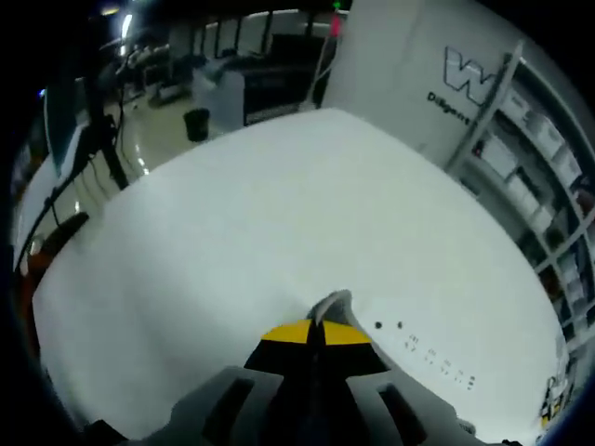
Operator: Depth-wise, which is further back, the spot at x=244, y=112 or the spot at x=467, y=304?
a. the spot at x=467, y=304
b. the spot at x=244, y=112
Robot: b
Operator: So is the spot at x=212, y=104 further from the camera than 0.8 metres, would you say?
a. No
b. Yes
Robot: b
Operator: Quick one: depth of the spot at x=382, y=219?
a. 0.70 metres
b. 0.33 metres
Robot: b
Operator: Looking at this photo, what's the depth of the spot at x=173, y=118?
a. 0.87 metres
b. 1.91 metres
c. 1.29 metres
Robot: b
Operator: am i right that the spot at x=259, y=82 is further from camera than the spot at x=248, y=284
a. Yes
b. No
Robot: a
